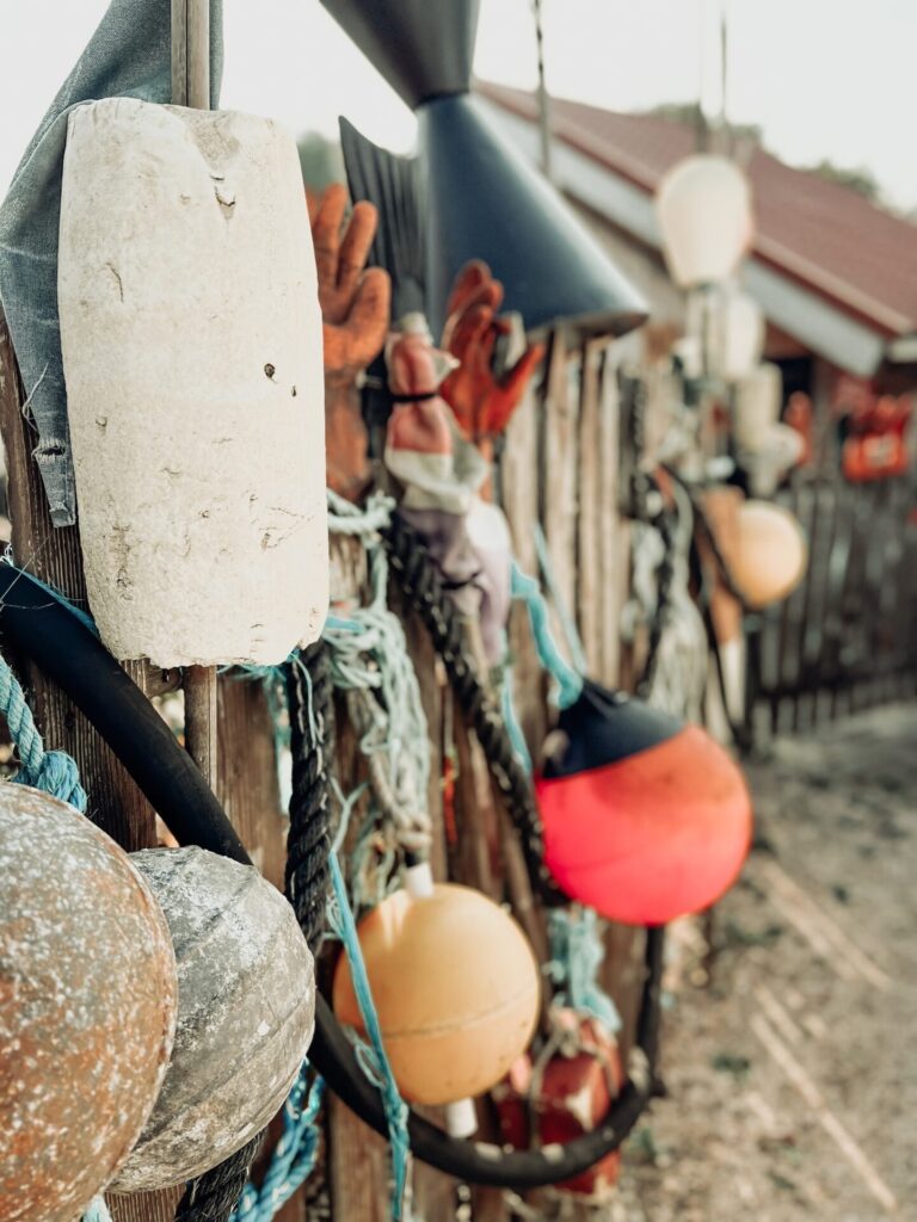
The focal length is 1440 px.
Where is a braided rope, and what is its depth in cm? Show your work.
Position in the image: (468, 690)
Opposite edges: (395, 513), (560, 902)
Apparent size = sqrt((560 - 395)^2 + (902 - 513)^2) = 423 px
Physical size: about 34.9 cm
Distance from the camera = focal length * physical size / apparent size = 1440 * 34.9 / 423 = 118.8 cm
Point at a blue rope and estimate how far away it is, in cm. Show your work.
Position in the image: (559, 602)
Opposite edges: (536, 522), (583, 673)
Apparent size = sqrt((583 - 536)^2 + (673 - 522)^2) = 158 px
Physical size: about 15.6 cm
Distance from the camera = focal length * physical size / apparent size = 1440 * 15.6 / 158 = 142.2 cm
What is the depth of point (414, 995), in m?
1.034
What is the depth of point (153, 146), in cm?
78.2
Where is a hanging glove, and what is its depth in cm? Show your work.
Position in the image: (348, 327)
Opposite edges: (340, 184), (350, 499)
Apparent size = sqrt((350 - 340)^2 + (499 - 184)^2) = 315 px
Physical size: about 23.1 cm
Distance from the camera = focal length * physical size / apparent size = 1440 * 23.1 / 315 = 105.6 cm
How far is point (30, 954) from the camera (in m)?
0.690
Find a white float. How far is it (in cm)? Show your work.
Position in the image: (195, 382)
Opposite edges: (170, 107), (219, 660)
Apparent size = sqrt((219 - 170)^2 + (660 - 107)^2) = 555 px
Physical size: about 31.0 cm
Distance from the camera = focal length * physical size / apparent size = 1440 * 31.0 / 555 = 80.4 cm
